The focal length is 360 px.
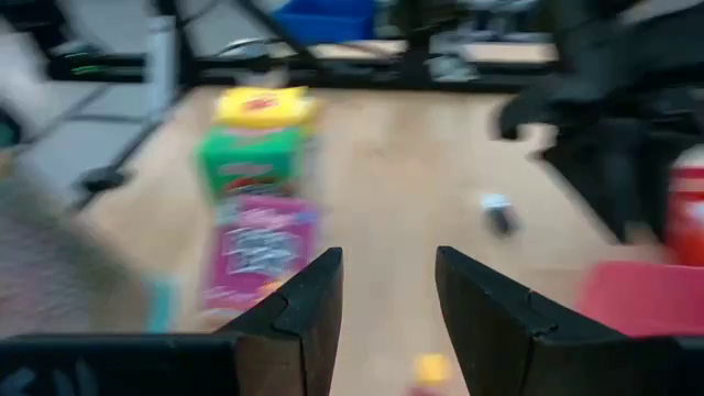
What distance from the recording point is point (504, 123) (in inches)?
9.19

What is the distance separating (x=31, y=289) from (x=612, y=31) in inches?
15.18

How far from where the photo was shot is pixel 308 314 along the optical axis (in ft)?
0.212

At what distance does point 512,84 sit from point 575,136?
1.064 feet

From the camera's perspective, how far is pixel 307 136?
29.3 centimetres

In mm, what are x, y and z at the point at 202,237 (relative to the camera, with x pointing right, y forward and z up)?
(-153, 360, -38)

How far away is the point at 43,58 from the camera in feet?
1.947

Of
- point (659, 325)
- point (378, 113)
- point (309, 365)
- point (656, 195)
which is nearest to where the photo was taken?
point (309, 365)

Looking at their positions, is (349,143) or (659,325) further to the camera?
(349,143)

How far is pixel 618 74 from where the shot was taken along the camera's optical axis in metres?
0.219

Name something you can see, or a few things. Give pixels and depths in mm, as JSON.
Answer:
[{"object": "yellow box", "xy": [265, 110], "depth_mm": 287}]

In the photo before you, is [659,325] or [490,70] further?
[490,70]

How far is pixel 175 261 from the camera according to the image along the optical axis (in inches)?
13.38

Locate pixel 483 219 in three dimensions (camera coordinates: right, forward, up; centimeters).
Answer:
(13.2, 36.3, -2.0)

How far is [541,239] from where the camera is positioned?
0.342 meters

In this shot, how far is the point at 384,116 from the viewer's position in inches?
19.91

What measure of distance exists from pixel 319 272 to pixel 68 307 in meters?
0.222

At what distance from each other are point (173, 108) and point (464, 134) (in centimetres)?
43.1
